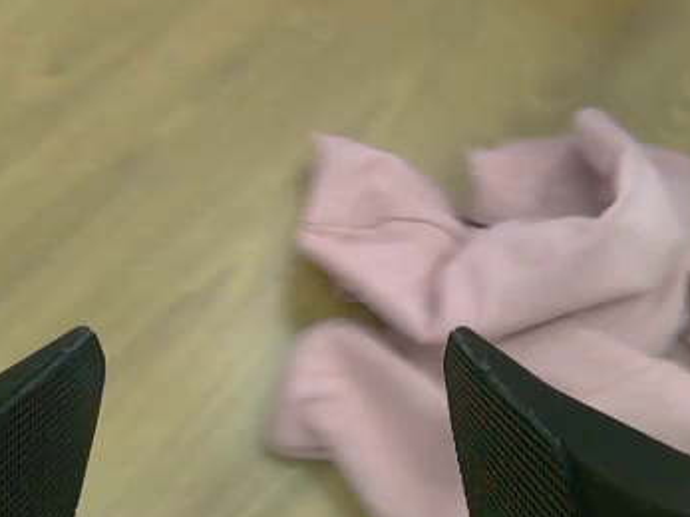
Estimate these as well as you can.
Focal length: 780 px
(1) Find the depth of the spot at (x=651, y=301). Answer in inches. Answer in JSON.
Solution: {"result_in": 12.2}
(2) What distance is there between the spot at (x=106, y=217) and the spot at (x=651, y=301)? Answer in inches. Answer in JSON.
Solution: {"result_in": 9.7}
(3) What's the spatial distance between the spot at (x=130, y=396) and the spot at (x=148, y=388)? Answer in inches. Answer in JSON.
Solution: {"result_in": 0.3}
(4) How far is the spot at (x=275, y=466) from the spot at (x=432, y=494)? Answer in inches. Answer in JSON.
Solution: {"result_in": 2.7}
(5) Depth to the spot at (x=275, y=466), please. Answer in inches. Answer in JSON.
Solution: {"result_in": 13.3}
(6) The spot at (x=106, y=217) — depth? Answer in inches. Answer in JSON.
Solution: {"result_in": 14.7}
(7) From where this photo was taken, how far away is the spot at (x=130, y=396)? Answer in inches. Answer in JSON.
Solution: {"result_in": 13.4}
